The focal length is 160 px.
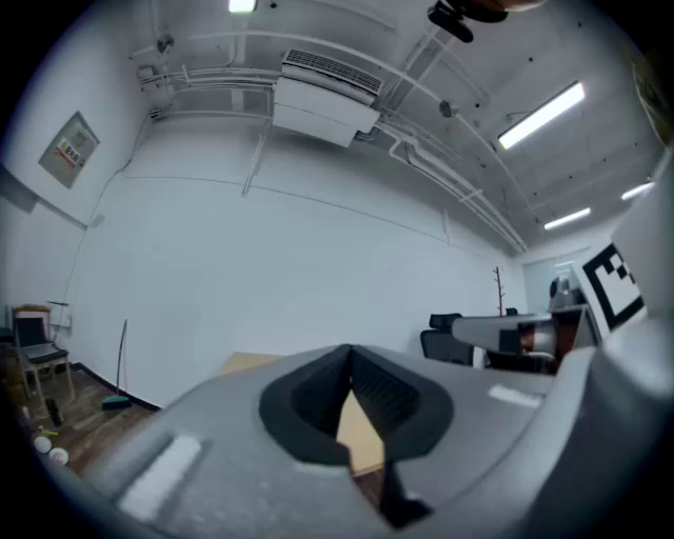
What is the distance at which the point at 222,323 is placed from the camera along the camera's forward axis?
35.12 inches

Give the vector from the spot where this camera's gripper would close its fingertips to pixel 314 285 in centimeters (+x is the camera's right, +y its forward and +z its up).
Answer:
(-21.3, 108.6, -7.9)

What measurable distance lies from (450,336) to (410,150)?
1888 mm

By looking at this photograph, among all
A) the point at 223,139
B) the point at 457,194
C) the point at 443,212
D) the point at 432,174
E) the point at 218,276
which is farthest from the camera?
the point at 443,212

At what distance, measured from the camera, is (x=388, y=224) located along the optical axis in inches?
63.99

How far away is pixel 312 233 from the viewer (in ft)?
4.160

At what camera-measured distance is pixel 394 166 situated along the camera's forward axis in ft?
6.278

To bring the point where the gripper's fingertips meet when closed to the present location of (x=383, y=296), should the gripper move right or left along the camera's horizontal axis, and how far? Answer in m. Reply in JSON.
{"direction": "right", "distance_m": 0.386}

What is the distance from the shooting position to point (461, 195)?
1761 millimetres

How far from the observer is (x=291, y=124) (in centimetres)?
110.8

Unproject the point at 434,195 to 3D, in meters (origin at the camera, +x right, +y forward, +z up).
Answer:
(1.479, 2.188, 1.168)

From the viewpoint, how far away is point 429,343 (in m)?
1.205

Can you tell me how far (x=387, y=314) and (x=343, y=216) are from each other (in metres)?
0.990

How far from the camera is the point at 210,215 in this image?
37.77 inches

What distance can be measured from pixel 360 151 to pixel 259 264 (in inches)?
70.56

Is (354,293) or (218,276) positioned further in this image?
(354,293)

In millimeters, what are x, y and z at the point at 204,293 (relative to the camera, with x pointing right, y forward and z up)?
(-923, 876, -167)

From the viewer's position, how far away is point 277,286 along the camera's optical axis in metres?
1.086

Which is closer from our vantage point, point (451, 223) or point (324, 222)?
point (324, 222)

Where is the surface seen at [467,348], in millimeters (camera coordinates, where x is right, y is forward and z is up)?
(1110, 1099, -712)

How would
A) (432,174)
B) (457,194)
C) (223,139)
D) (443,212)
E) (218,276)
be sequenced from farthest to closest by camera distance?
(443,212), (457,194), (432,174), (223,139), (218,276)

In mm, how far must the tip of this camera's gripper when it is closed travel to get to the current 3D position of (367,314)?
1286

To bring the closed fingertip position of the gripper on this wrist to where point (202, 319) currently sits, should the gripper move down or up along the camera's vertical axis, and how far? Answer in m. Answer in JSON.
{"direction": "down", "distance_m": 0.289}

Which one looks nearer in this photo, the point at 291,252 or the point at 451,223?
the point at 291,252

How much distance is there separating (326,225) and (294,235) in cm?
29.7

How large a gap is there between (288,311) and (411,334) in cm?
122.7

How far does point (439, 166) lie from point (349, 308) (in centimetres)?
177.8
